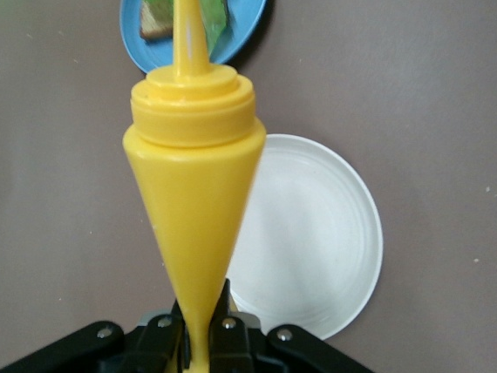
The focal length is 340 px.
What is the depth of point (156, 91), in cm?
9.3
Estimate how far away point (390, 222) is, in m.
0.299
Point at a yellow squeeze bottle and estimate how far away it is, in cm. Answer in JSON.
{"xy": [194, 143], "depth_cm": 9.2}
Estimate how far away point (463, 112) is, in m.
0.279
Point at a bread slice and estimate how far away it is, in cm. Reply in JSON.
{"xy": [156, 15], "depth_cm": 38.1}
